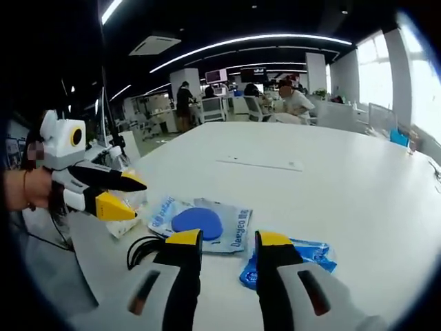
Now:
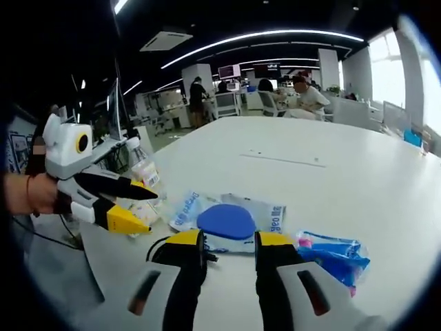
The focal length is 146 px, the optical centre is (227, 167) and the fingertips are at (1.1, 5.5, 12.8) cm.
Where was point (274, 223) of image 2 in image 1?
[240, 225]
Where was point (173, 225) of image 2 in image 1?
[151, 227]
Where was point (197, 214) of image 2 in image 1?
[172, 217]
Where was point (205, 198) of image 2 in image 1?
[180, 203]
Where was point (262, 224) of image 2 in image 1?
[229, 226]
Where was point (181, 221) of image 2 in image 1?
[158, 223]
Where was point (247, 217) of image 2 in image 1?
[216, 220]
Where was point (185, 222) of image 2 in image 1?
[160, 224]
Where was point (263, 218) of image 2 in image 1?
[230, 221]
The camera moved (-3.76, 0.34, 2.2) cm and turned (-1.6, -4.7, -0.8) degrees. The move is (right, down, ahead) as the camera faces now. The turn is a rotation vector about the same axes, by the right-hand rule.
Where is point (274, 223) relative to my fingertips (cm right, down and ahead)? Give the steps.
Same point in image 1: (240, 225)
Lens distortion: too large to triangulate
Depth ≈ 22.8 cm
Right of the camera ≈ 8.1 cm
Down from the camera ≈ 9.5 cm
Offset = (right, down, depth) − fingertips = (8.1, 9.5, 22.8) − (1.1, 5.5, 12.8) = (7.0, 4.0, 10.0) cm
If I closed now, would that point be between the fingertips? no
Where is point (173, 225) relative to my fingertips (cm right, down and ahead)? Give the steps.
Same point in image 1: (151, 227)
Lens distortion: too large to triangulate
Depth ≈ 25.6 cm
Right of the camera ≈ -10.7 cm
Down from the camera ≈ 11.5 cm
Offset = (right, down, depth) − fingertips = (-10.7, 11.5, 25.6) − (1.1, 5.5, 12.8) = (-11.8, 6.0, 12.8) cm
If I closed now, would that point be between the fingertips? no
